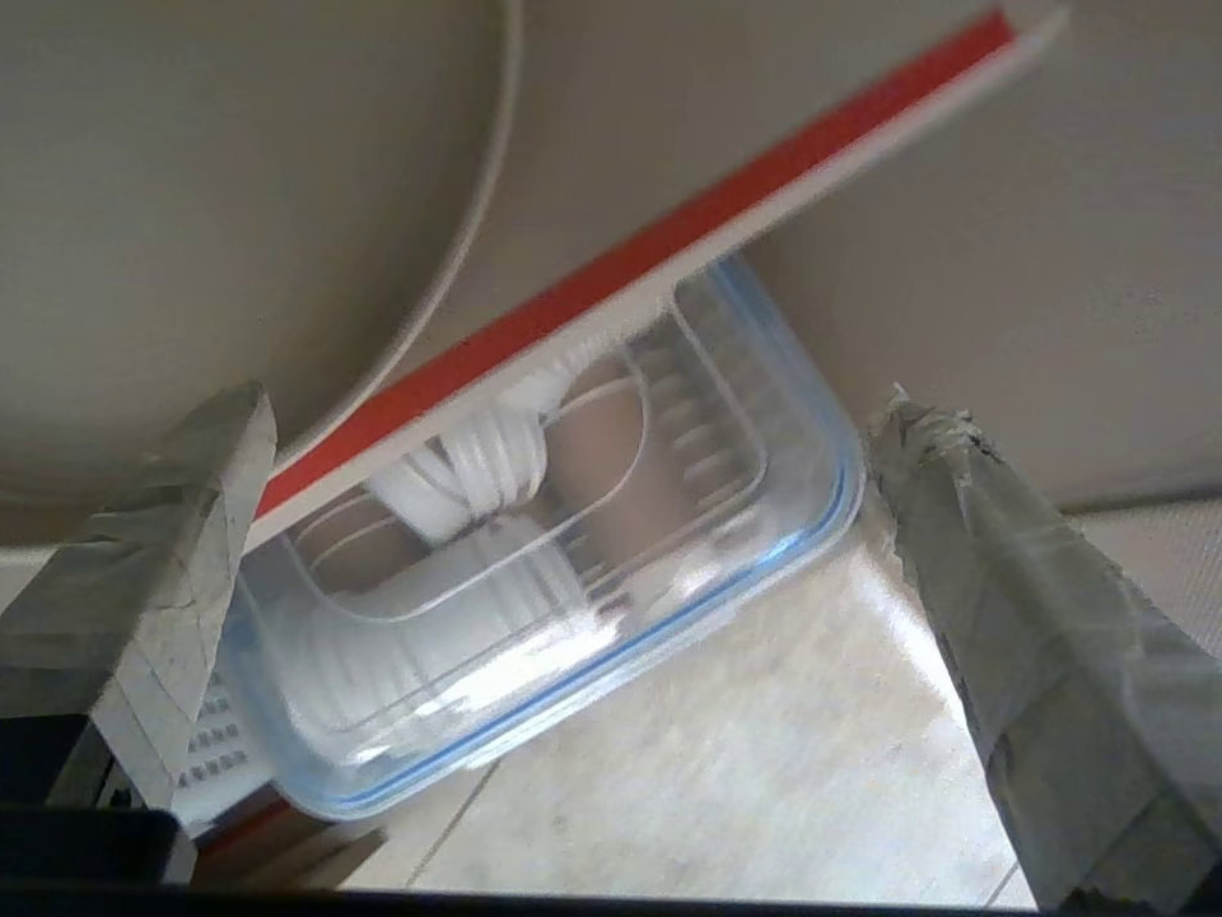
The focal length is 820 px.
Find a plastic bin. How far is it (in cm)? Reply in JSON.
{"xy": [565, 539], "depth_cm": 39.8}
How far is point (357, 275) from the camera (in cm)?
18.5
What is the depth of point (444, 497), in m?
0.399
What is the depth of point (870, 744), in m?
0.610
